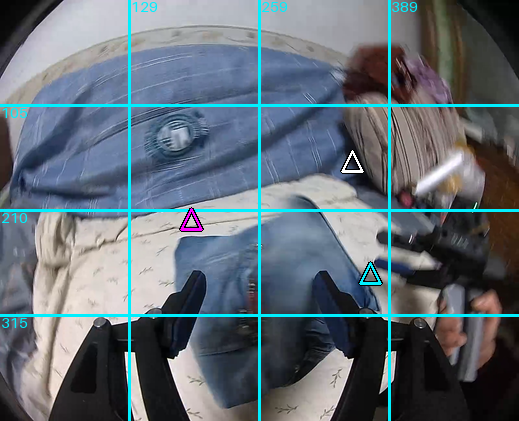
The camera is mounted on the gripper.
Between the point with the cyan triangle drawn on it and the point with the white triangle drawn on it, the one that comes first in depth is the point with the cyan triangle drawn on it.
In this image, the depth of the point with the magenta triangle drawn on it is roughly 384 millimeters.
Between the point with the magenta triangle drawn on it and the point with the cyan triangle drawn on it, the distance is 347 millimeters.
